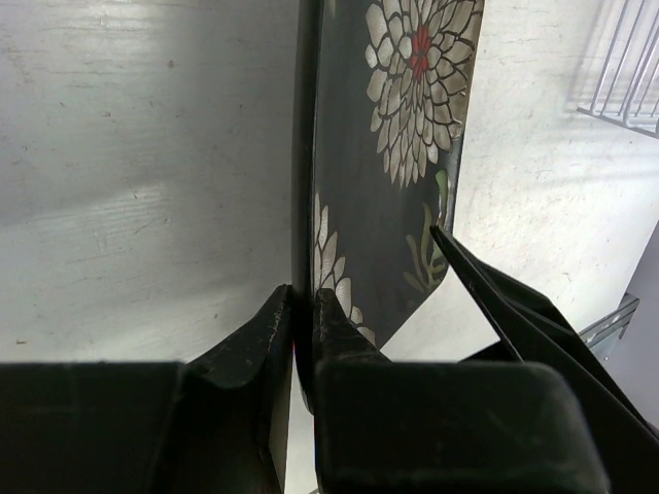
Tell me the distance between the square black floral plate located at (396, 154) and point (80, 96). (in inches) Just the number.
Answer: 5.4
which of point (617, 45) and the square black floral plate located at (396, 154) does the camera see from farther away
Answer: point (617, 45)
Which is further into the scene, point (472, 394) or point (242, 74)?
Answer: point (242, 74)
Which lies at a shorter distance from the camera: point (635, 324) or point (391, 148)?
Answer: point (391, 148)
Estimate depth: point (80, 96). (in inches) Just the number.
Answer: 6.3
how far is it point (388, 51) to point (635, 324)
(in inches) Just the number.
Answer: 31.4
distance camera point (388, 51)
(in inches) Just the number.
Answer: 6.5
